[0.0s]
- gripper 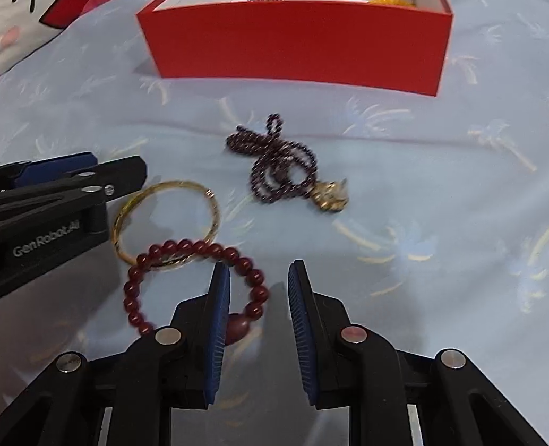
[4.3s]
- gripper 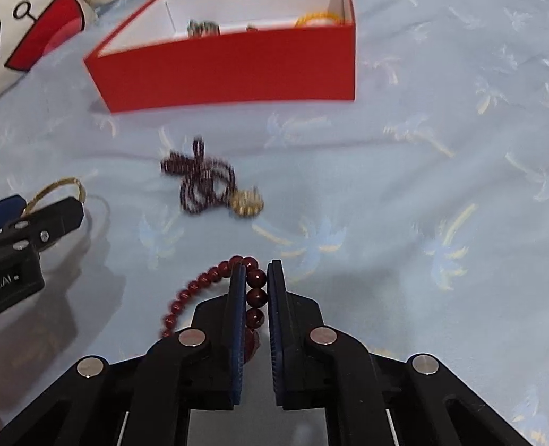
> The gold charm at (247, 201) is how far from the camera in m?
Approximately 0.191 m
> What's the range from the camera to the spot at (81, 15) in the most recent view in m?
Approximately 0.456 m
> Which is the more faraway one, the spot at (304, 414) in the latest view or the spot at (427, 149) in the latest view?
The spot at (427, 149) in the latest view
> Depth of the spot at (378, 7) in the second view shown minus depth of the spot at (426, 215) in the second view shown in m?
Approximately 0.148 m
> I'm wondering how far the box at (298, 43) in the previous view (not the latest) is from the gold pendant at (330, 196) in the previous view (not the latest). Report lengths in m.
Approximately 0.112 m
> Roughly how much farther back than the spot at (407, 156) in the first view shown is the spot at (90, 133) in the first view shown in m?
Approximately 0.050 m
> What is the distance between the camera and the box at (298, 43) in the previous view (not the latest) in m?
Approximately 0.198 m
